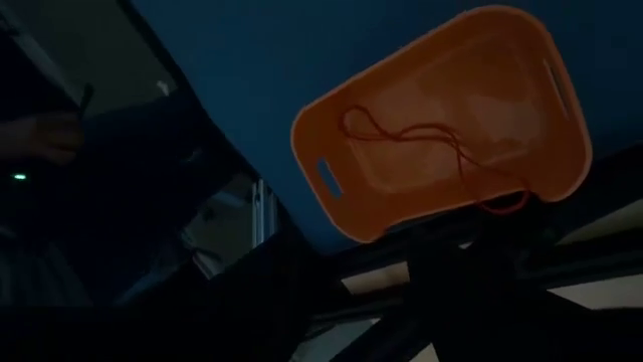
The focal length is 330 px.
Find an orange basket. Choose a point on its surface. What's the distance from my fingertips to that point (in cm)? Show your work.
Where the fingertips would meet: pixel (355, 239), depth ≈ 10.9 cm
Orange basket: pixel (476, 79), depth ≈ 20.1 cm
Ahead = object depth - fingertip depth = 20.1 - 10.9 = 9.2 cm
Right of the fingertips ≈ 8.4 cm
Down from the fingertips ≈ -8.3 cm
Total distance = sqrt(ahead^2 + right^2 + down^2) = sqrt(9.2^2 + 8.4^2 + (-8.3)^2) = 15.0 cm
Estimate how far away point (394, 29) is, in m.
0.216
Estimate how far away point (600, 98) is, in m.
0.184
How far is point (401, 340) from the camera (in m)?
0.174
